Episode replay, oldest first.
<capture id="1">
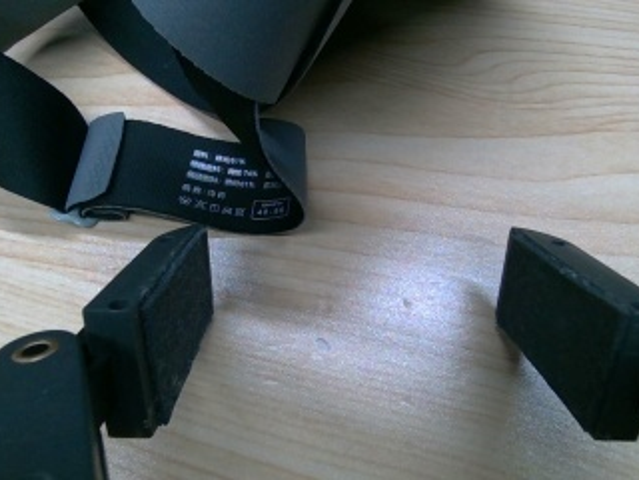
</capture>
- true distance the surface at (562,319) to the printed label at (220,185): 8.7 centimetres
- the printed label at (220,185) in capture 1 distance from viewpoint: 11.9 centimetres
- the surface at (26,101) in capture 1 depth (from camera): 10.9 centimetres
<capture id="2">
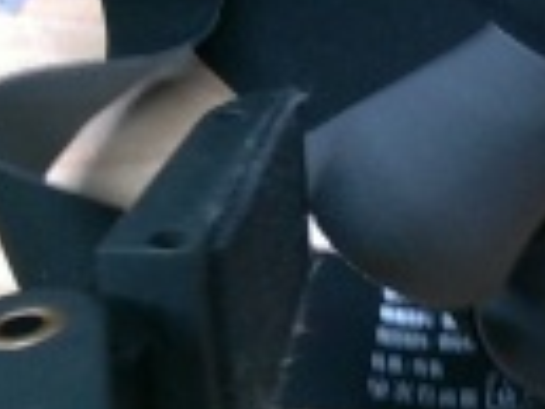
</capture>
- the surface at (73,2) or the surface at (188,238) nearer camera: The surface at (188,238)
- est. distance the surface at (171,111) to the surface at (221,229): 13.0 centimetres
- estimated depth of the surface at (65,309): 7.3 centimetres
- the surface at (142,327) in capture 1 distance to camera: 6.3 centimetres
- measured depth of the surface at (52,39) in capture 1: 15.2 centimetres
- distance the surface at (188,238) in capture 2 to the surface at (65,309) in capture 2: 1.0 centimetres
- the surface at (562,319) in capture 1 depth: 7.3 centimetres
